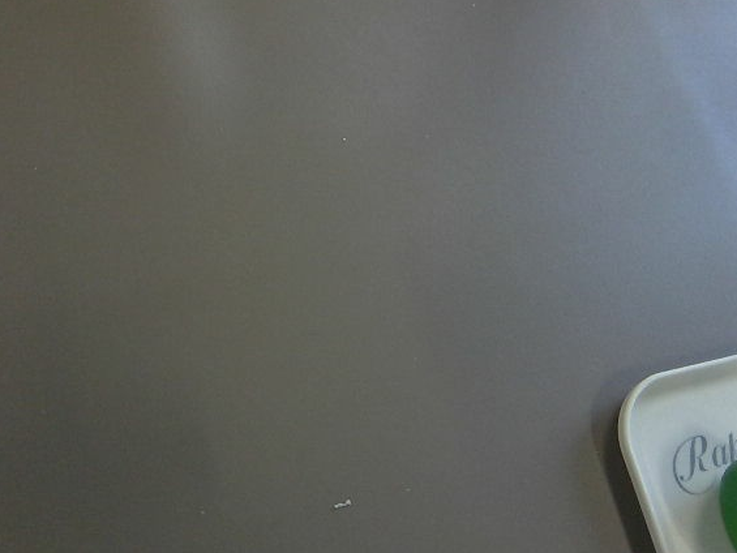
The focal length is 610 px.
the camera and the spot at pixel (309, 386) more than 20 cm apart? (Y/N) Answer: Y
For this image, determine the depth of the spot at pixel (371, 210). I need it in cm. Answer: Somewhere near 33.3 cm.
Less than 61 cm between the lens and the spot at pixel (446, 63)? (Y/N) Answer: Y
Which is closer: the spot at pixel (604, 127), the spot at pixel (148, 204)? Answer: Should be the spot at pixel (148, 204).
